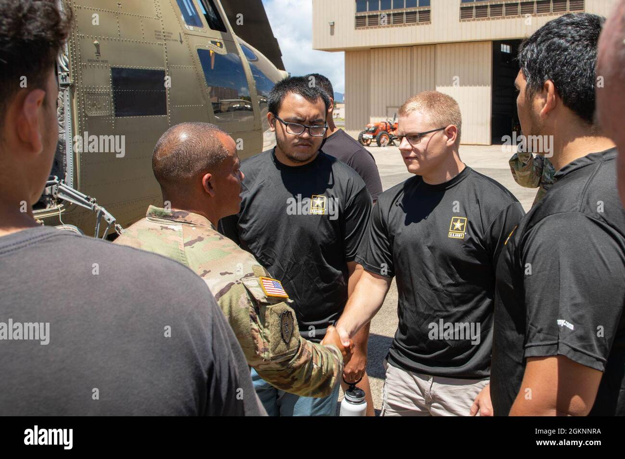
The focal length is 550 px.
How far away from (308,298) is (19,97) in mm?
2523

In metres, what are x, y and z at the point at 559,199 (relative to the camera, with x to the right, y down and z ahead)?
(0.81, -0.10, 1.79)

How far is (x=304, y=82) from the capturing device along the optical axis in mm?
3828

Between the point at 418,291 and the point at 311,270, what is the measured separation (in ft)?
2.31

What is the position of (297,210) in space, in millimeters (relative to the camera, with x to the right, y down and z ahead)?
(-95, -120, 3447)

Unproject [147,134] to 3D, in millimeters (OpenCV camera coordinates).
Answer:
(-1757, -1015, 5816)

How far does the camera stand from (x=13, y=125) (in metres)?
1.04

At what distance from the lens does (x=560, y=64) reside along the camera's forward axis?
1979 mm

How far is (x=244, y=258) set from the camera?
6.88 feet

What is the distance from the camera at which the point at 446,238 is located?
2.98 m

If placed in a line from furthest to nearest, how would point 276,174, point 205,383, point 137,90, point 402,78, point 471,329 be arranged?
point 402,78, point 137,90, point 276,174, point 471,329, point 205,383

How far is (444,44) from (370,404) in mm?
36242

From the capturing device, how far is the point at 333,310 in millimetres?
3475

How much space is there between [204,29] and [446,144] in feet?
15.1

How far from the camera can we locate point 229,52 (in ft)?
23.6

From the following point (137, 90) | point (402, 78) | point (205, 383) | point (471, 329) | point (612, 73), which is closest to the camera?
point (612, 73)

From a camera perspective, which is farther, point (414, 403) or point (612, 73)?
point (414, 403)

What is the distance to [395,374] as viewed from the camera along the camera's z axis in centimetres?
317

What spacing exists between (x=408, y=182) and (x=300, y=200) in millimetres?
686

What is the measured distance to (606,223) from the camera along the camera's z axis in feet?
5.47

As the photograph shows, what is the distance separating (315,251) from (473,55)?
117ft

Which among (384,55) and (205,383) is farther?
(384,55)
